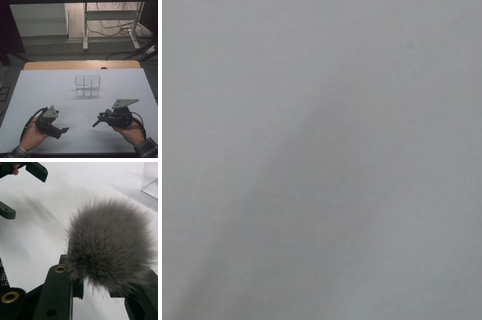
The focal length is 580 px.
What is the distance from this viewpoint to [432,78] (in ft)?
0.64

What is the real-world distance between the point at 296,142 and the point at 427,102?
4.5cm

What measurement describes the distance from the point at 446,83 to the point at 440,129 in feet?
0.06

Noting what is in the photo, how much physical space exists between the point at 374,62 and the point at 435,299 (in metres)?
0.08

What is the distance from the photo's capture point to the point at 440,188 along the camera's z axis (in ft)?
0.59

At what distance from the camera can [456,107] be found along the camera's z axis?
0.19 meters

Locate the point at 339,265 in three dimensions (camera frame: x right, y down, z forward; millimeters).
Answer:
(5, 30, 165)

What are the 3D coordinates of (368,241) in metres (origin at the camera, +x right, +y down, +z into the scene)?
(0.013, 0.023, 0.169)

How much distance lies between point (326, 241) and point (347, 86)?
0.170 ft

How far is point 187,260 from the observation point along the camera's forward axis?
0.16 metres

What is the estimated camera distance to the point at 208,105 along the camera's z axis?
0.590ft

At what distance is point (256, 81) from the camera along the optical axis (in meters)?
0.18

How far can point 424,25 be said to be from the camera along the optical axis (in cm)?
20.1

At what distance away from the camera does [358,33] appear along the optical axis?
197 mm

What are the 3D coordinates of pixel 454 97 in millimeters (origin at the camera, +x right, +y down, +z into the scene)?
(43, -20, 192)

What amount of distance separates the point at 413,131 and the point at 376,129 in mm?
12

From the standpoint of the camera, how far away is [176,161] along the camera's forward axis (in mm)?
171

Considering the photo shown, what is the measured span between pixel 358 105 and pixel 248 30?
0.146 feet
